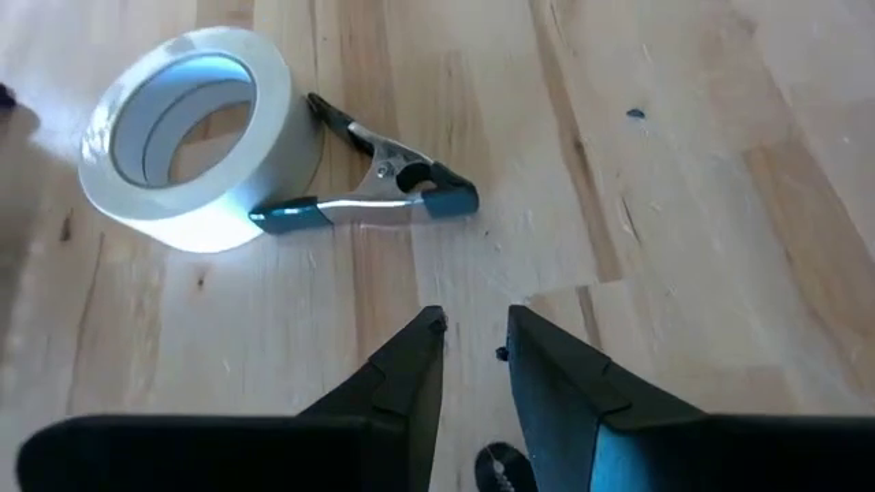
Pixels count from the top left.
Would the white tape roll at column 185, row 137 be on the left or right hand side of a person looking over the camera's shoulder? left
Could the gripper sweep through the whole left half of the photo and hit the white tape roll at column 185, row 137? yes
